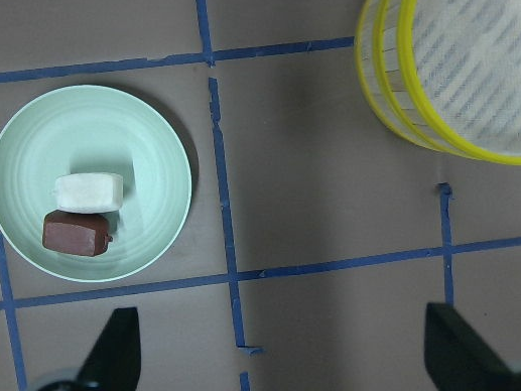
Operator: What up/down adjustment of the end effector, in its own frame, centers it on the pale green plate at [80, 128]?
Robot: 4.4 cm up.
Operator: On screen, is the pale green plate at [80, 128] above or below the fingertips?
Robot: Above.
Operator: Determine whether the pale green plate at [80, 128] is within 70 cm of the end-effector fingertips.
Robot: Yes.
